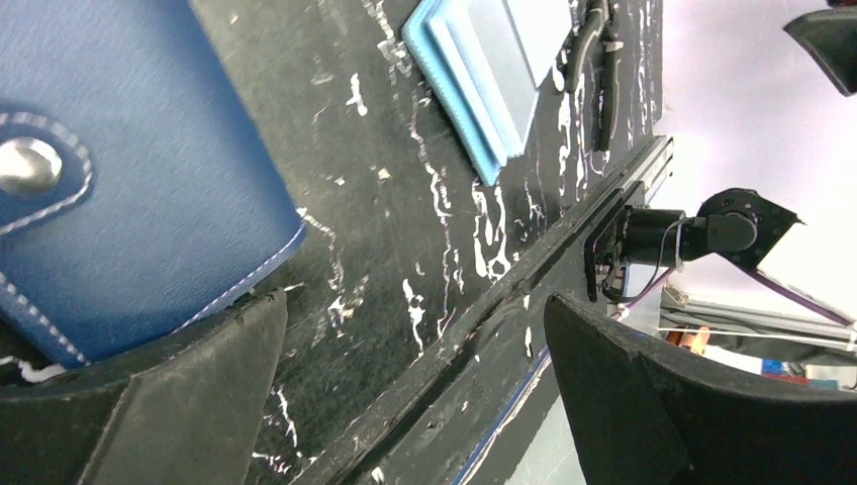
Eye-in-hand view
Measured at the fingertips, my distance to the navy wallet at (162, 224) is 0.078 m.
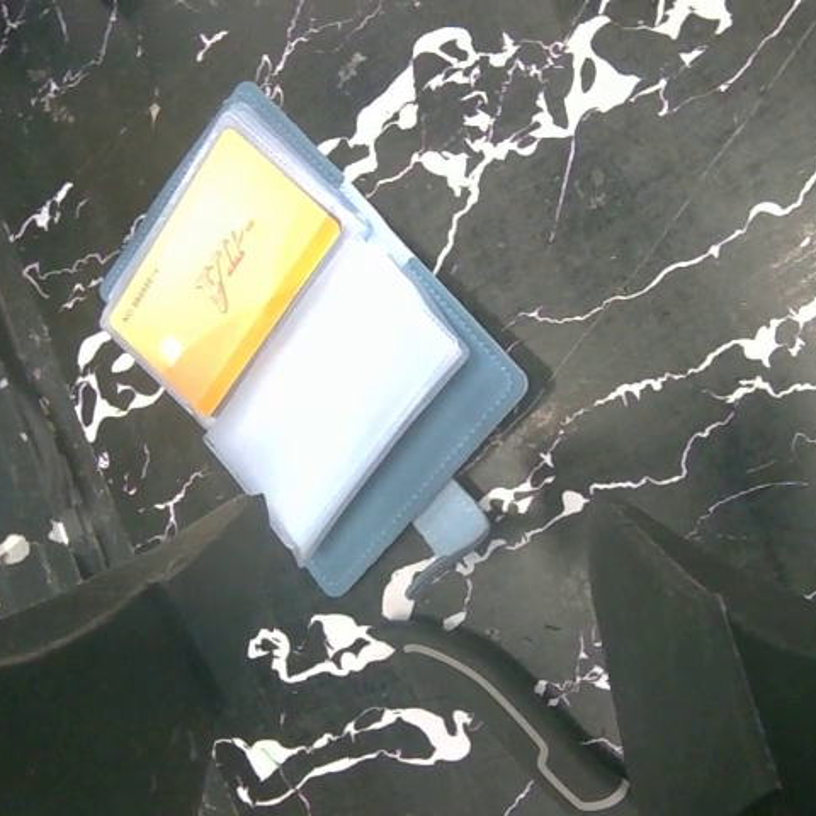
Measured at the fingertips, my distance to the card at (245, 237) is 0.137 m.
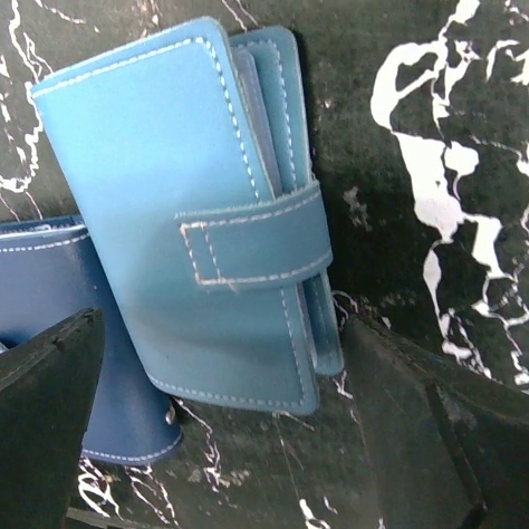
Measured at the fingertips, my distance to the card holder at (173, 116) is 0.066 m.
